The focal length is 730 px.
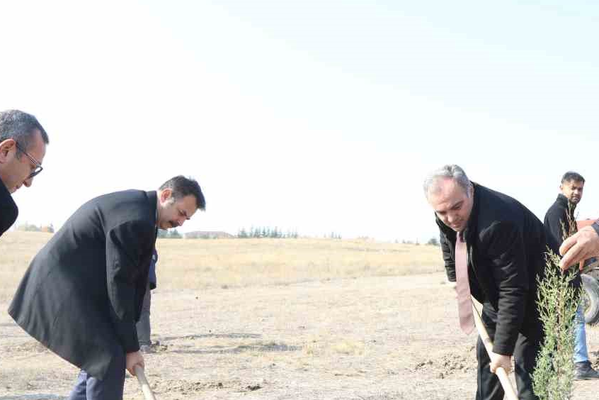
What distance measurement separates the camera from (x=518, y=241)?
4517 millimetres

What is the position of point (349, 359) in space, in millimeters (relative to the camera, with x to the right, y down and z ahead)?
(702, 2243, 10118)

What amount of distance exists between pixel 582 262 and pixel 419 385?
16.3ft

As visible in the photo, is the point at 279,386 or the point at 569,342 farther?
the point at 279,386

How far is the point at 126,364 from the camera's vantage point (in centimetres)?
491

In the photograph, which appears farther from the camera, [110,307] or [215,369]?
[215,369]

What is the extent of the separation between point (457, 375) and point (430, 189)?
14.7 feet

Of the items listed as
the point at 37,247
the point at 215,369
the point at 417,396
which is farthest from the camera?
the point at 37,247

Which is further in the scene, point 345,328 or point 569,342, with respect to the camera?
point 345,328

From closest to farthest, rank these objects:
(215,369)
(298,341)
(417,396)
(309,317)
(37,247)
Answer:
(417,396) < (215,369) < (298,341) < (309,317) < (37,247)

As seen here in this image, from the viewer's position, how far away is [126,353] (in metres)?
4.88

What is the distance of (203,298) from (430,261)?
88.5 feet

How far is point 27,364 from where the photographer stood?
10.4m

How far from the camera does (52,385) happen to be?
8721mm

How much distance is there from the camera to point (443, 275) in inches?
1381

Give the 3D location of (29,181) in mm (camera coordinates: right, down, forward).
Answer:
(-1152, -68, 3351)

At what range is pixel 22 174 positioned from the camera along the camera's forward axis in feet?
10.7

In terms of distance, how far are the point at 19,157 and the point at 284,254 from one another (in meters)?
44.7

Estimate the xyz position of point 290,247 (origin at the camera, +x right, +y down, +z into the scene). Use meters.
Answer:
(-0.61, 3.69, 56.78)

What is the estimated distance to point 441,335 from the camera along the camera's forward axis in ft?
41.0

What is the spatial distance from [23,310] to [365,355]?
20.3 ft

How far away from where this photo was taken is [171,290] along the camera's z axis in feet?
93.6

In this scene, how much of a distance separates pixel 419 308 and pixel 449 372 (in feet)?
31.8
